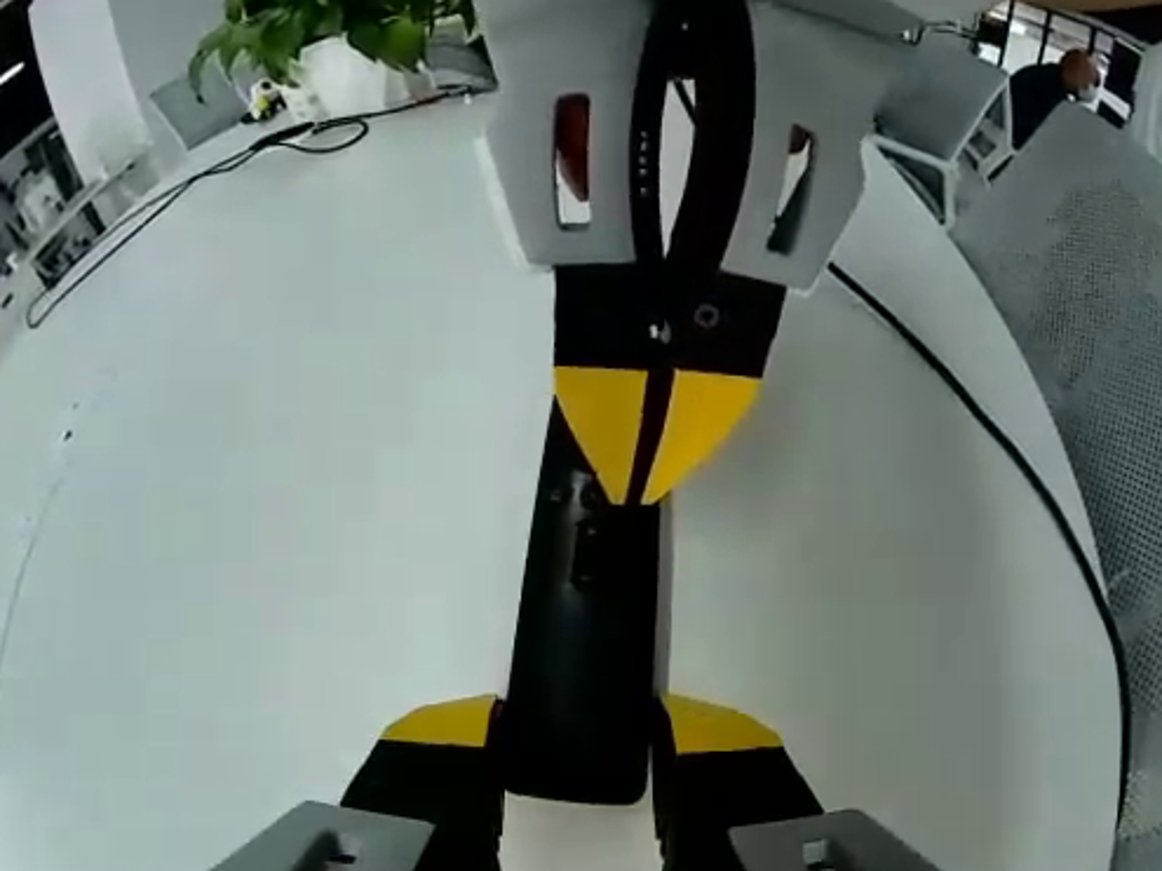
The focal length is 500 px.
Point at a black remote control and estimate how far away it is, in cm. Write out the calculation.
Location: (583, 625)
Edge pixels: (521, 602), (653, 611)
Apparent size = sqrt((653 - 521)^2 + (611 - 602)^2) = 132 px
Actual size: about 3.5 cm
Distance from the camera = focal length * actual size / apparent size = 500 * 3.5 / 132 = 13.3 cm
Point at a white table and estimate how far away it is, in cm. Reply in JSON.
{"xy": [231, 555], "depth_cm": 15.5}
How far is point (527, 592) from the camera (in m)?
0.132
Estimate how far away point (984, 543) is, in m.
0.141
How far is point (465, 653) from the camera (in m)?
0.135
